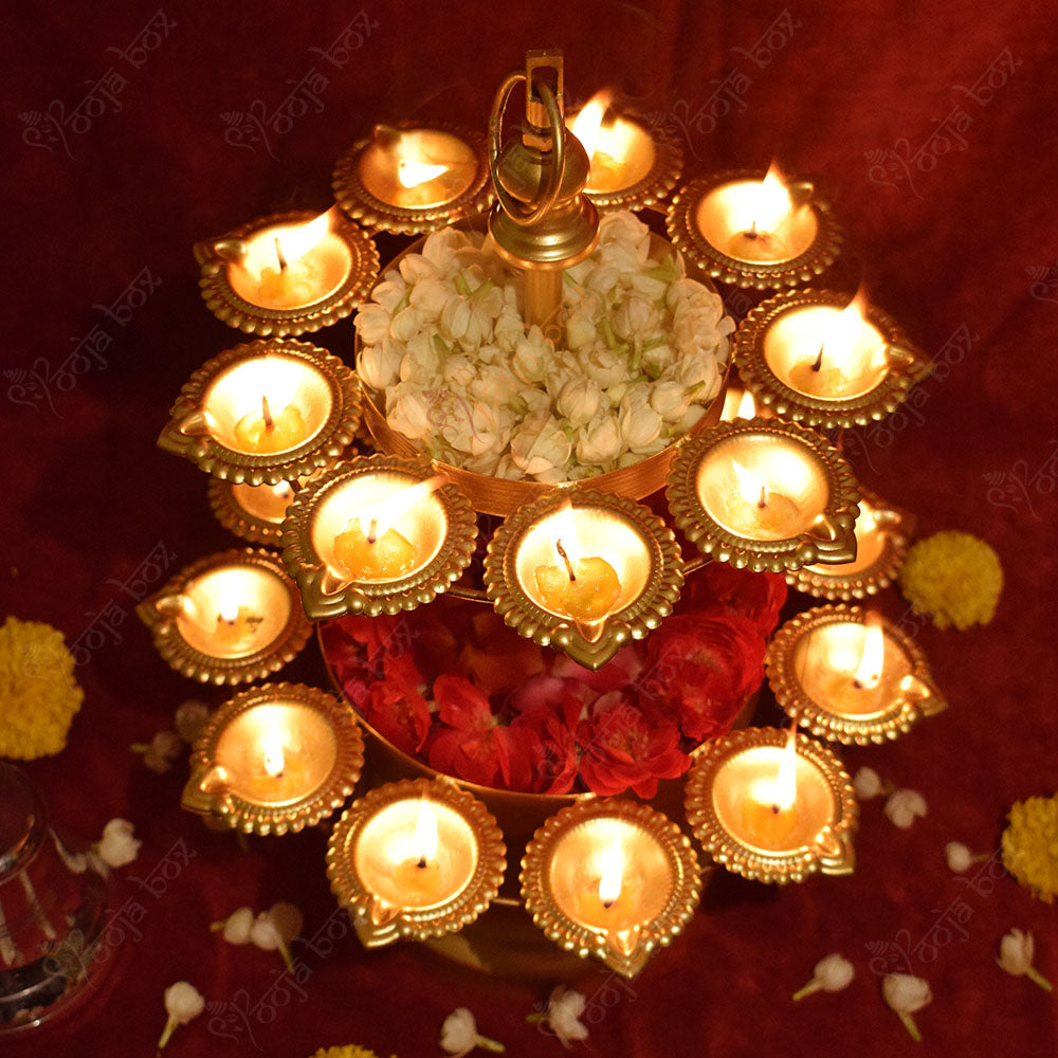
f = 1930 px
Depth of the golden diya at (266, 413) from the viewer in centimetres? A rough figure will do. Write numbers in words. Sixty-two centimetres.
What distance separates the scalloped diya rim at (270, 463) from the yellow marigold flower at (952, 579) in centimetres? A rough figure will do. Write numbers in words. Twenty-nine centimetres.
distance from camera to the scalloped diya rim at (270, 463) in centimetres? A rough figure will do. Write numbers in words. Sixty centimetres.
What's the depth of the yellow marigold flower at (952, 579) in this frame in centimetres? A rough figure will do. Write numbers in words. Seventy-six centimetres.
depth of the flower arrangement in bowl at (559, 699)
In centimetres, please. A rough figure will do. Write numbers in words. Sixty-six centimetres.
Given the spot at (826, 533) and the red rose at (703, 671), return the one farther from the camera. The red rose at (703, 671).
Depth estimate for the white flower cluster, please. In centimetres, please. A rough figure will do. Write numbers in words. Sixty-two centimetres.
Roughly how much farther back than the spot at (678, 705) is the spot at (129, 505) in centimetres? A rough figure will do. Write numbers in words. Thirteen centimetres.
